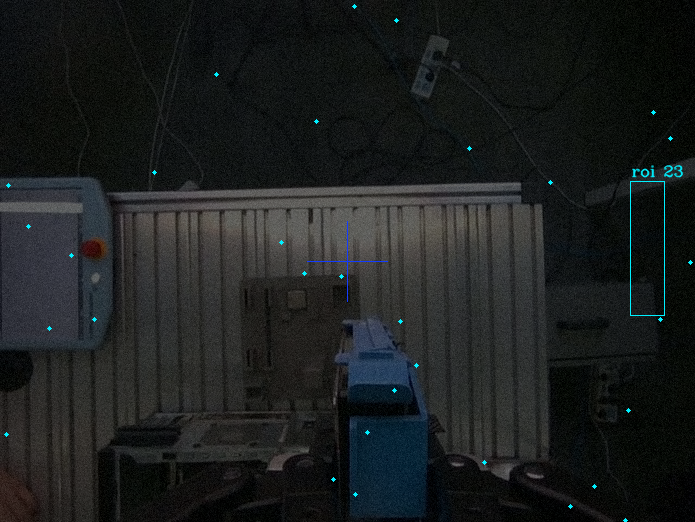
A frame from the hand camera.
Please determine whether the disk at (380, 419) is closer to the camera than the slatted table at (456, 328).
Yes.

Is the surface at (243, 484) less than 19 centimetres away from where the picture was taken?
Yes.

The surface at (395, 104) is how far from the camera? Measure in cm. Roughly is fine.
About 162 centimetres.

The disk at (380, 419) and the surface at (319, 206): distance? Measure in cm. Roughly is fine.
About 67 centimetres.

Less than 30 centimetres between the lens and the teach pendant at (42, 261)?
No.

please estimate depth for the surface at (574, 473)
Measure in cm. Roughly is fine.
About 161 centimetres.

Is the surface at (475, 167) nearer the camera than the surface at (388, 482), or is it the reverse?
The surface at (388, 482).

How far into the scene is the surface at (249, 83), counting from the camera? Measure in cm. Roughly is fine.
About 163 centimetres.

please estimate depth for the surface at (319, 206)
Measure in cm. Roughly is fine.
About 77 centimetres.

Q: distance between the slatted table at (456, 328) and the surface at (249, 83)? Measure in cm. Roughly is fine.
About 130 centimetres.

